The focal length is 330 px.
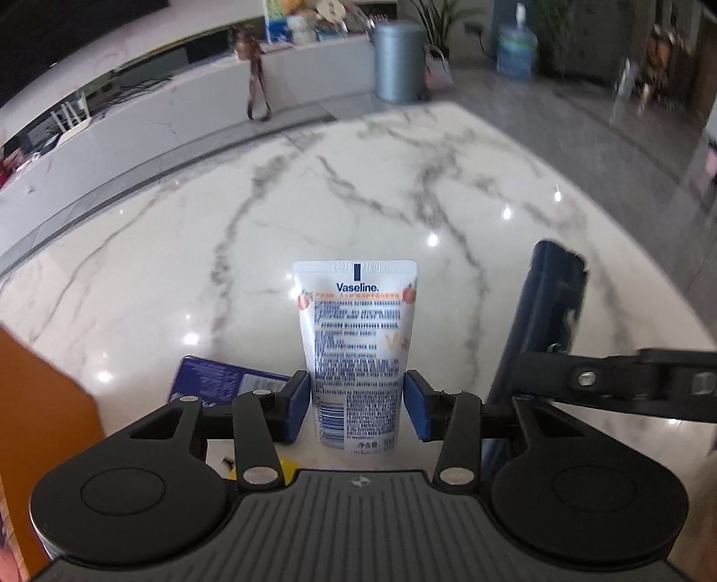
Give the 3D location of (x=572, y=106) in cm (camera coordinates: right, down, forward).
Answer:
(131.4, -120.1, 151.3)

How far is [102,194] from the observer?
1.104m

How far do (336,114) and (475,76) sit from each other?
109.4 cm

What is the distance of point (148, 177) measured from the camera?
1132 millimetres

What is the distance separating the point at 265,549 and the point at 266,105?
1623 mm

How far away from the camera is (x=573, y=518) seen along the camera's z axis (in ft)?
0.135

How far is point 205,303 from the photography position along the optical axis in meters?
0.248

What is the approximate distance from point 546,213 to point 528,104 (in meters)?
1.692

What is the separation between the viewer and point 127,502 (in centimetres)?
4.4

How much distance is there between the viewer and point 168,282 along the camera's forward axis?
10.36 inches

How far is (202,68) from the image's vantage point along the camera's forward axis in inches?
45.17

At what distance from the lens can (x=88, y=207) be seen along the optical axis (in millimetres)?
1064

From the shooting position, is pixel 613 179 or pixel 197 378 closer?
pixel 197 378

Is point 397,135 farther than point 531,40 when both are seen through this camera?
No

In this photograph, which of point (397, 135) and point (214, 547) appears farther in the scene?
point (397, 135)

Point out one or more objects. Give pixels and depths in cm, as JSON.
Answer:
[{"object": "Vaseline tube", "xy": [355, 345], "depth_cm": 11.3}, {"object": "blue box", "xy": [229, 383], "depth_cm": 19.4}, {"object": "worktop", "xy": [314, 202], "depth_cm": 31.3}]

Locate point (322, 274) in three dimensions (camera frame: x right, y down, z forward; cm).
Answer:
(-1.2, -0.8, 10.6)

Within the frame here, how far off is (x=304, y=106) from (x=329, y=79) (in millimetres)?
187
